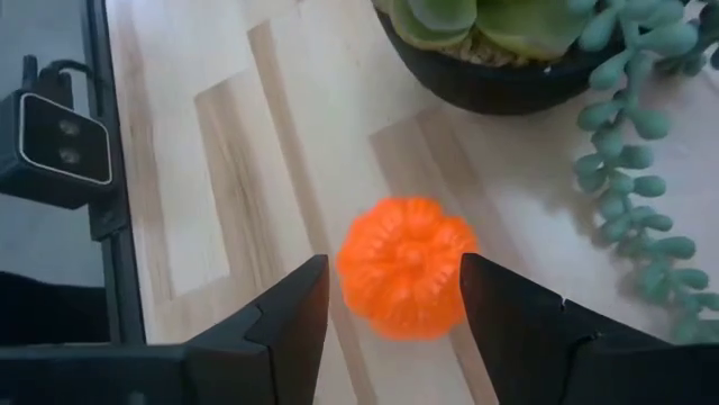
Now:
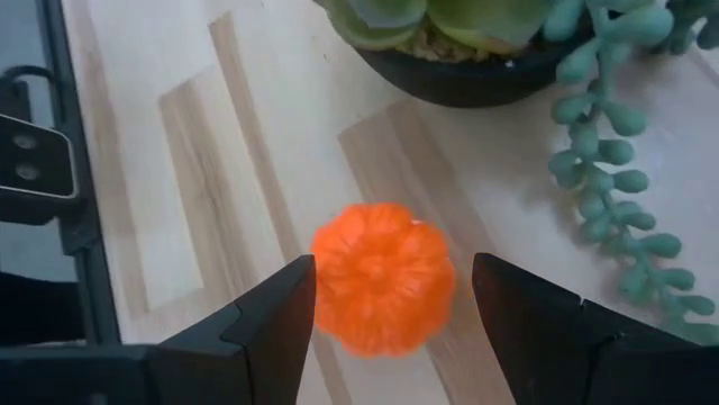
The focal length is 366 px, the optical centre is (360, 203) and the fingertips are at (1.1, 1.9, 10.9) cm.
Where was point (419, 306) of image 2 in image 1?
[450, 291]
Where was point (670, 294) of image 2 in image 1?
[684, 291]
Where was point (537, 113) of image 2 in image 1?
[562, 123]
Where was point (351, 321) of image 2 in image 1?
[387, 302]
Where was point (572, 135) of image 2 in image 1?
[595, 142]
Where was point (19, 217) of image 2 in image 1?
[56, 199]
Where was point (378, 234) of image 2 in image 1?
[414, 223]
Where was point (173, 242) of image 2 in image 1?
[202, 232]
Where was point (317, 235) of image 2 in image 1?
[354, 223]
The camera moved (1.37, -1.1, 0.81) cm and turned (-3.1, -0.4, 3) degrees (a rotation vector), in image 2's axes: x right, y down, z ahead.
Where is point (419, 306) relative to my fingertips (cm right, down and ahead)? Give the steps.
In image 1: (450, 291)
Lens distortion: small
Without the rotation = (450, 291) rotated by (3.1, 0.4, -3) degrees = (456, 266)
Shift in y = 266 − 306 = -40 px
Pixels from centre = 266 − 203 = 63 px
Depth = (focal length × move down − pixels from centre × move ahead) / shift = (366 × (-1.1) − 63 × 0.81) / (-40) = (-402.6 − 51.03) / (-40) = -453.63 / (-40) = 11.3 cm
Right of the camera = (x − centre x) × depth / focal length = (419 − 360) × 11.3 / 366 = 1.8 cm
Down from the camera = (y − centre y) × depth / focal length = (306 − 203) × 11.3 / 366 = 3.2 cm
From the fingertips = (right, down, depth) − fingertips = (1.8, 3.2, 11.3) − (1.1, 1.9, 10.9) = (0.7, 1.3, 0.4) cm
Would the fingertips close on that exact spot? maybe
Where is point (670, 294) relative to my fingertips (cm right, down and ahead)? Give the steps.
In image 1: (684, 291)
Lens distortion: small
Without the rotation = (684, 291) rotated by (3.1, 0.4, -3) degrees = (689, 254)
Shift in y = 254 − 294 = -40 px
Pixels from centre = 254 − 203 = 51 px
Depth = (focal length × move down − pixels from centre × move ahead) / shift = (366 × (-1.1) − 51 × 0.81) / (-40) = (-402.6 − 41.31) / (-40) = -443.91 / (-40) = 11.1 cm
Right of the camera = (x − centre x) × depth / focal length = (670 − 360) × 11.1 / 366 = 9.4 cm
Down from the camera = (y − centre y) × depth / focal length = (294 − 203) × 11.1 / 366 = 2.8 cm
From the fingertips = (right, down, depth) − fingertips = (9.4, 2.8, 11.1) − (1.1, 1.9, 10.9) = (8.3, 0.9, 0.2) cm
Would the fingertips close on that exact spot? no
